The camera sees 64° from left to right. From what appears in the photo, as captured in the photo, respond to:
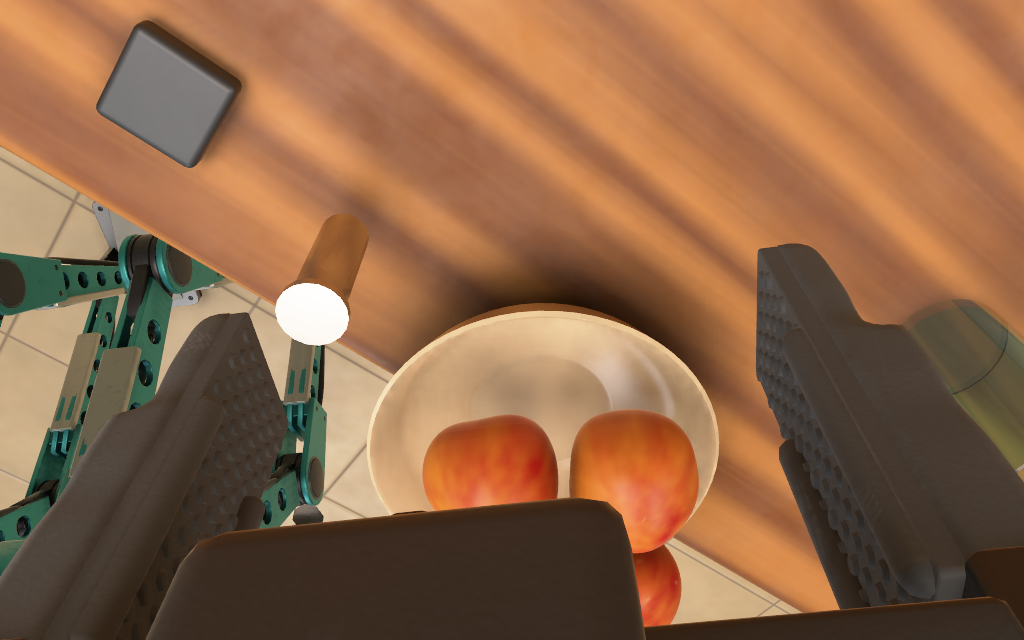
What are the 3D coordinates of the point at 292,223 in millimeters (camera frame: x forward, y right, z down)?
(401, -108, -48)

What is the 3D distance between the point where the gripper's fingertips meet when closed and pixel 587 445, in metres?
0.214

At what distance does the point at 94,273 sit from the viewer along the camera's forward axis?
1.133 meters

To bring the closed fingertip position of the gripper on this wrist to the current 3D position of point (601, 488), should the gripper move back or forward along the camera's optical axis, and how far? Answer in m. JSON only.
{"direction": "forward", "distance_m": 0.194}

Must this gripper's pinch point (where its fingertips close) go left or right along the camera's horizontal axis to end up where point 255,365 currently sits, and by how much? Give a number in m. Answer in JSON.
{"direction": "left", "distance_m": 0.048}

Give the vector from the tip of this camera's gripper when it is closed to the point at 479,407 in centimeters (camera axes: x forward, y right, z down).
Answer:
(29.3, -1.7, 4.4)

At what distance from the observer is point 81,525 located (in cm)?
10.7

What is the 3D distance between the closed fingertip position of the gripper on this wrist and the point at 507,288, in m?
0.263

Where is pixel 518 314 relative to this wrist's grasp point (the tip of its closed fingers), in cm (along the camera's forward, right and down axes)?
(21.3, 0.4, -0.7)

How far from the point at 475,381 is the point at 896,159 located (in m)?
0.235

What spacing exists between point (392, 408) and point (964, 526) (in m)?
0.349

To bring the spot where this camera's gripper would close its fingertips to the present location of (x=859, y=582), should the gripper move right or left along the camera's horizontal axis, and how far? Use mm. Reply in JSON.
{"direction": "right", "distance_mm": 48}

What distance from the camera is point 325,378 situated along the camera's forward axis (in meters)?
1.532

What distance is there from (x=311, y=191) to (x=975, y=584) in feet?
1.160

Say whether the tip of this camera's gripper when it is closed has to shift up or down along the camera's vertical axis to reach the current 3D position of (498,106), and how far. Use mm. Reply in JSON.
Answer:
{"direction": "up", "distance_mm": 101}

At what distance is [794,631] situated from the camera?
0.225ft

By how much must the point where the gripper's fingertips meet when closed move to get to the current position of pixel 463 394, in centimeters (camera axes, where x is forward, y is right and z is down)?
(28.6, -2.6, 3.6)

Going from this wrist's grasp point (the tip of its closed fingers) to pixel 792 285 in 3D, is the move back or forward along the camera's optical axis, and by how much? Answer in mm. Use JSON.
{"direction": "back", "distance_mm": 24}

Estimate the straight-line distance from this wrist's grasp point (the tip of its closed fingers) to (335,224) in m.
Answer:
0.217

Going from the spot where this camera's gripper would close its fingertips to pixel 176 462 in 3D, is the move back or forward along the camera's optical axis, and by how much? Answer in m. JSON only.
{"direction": "back", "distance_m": 0.040}
